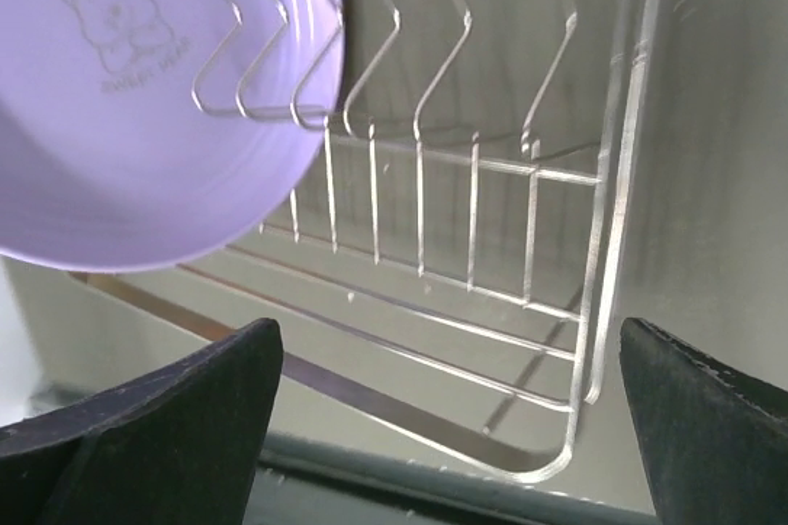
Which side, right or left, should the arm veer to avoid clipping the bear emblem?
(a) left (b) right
b
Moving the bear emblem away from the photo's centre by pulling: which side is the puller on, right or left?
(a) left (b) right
a
